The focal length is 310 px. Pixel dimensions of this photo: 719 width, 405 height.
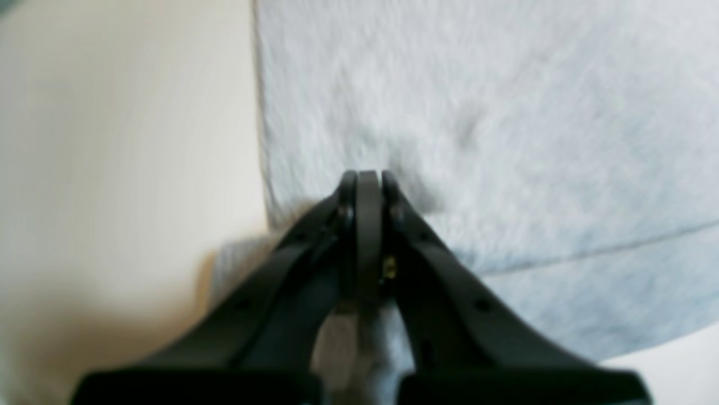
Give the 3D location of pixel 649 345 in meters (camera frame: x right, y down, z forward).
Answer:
(0.108, 0.053, 0.114)

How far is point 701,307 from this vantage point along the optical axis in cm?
11.5

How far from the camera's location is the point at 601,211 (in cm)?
12.9

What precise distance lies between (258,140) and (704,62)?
0.22m

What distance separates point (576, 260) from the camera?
0.12 m

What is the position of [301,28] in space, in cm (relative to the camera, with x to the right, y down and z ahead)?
(-3.6, -10.1, 17.4)

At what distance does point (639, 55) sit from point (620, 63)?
11 millimetres

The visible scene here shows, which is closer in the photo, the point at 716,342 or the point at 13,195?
the point at 716,342

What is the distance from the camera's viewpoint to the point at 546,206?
0.13 meters

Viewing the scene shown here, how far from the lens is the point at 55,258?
149 millimetres

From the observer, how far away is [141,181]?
6.12 inches

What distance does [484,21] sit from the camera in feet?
0.54

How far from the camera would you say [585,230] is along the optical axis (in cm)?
12.7

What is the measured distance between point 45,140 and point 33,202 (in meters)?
0.04

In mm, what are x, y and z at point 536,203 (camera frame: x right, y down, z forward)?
(74, -1, 131)

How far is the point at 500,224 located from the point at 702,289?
8.0 centimetres

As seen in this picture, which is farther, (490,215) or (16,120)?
(16,120)

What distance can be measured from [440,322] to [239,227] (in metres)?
0.11

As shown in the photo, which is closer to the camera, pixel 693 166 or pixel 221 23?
pixel 693 166

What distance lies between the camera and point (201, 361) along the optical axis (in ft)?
0.16

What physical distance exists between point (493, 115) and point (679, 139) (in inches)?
3.19
